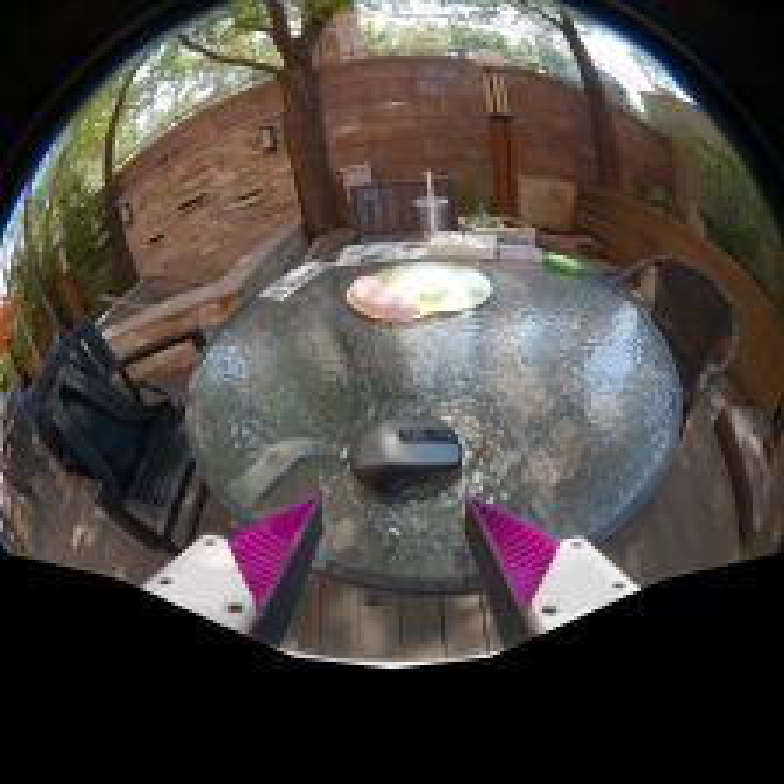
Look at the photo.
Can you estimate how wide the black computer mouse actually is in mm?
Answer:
57
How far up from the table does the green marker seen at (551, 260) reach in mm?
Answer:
20
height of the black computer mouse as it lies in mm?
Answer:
33
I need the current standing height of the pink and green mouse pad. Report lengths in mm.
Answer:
26
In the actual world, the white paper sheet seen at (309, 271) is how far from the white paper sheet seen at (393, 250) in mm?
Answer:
205
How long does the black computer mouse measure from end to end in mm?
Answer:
88
